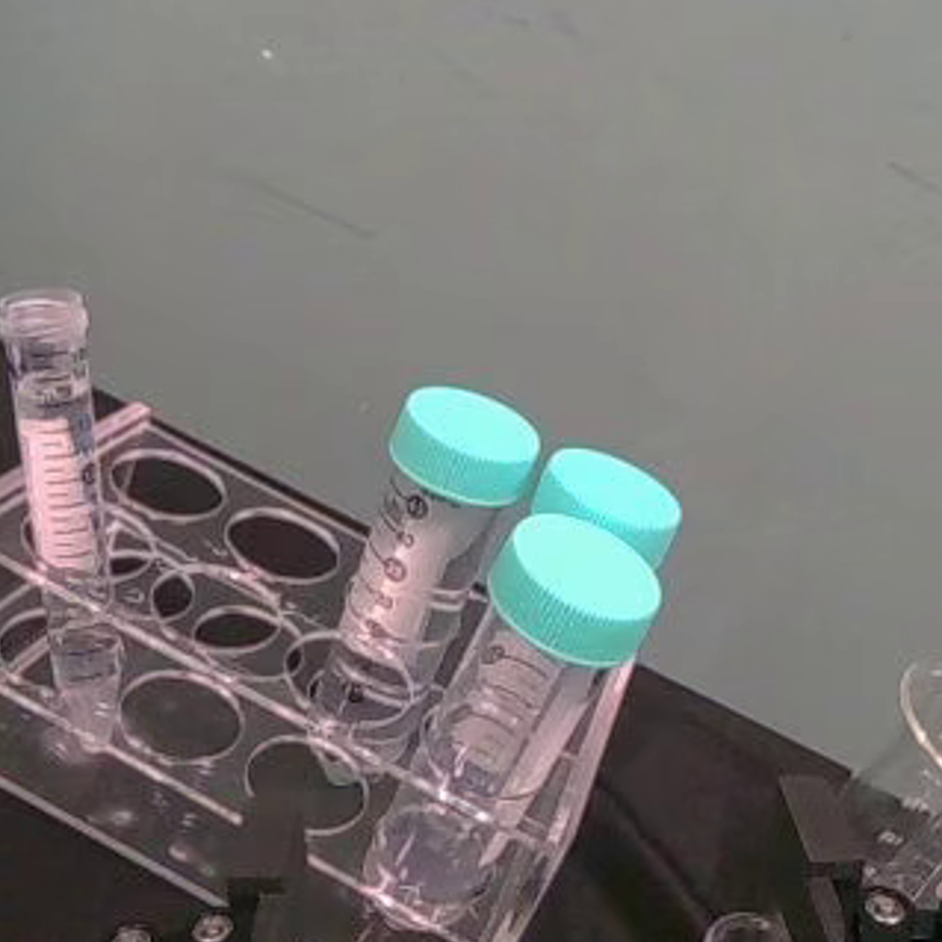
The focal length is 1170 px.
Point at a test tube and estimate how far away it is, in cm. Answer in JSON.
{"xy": [42, 323], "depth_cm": 24.9}
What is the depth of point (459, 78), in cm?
72.7
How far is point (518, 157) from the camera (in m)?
0.73
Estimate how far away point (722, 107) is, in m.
0.69
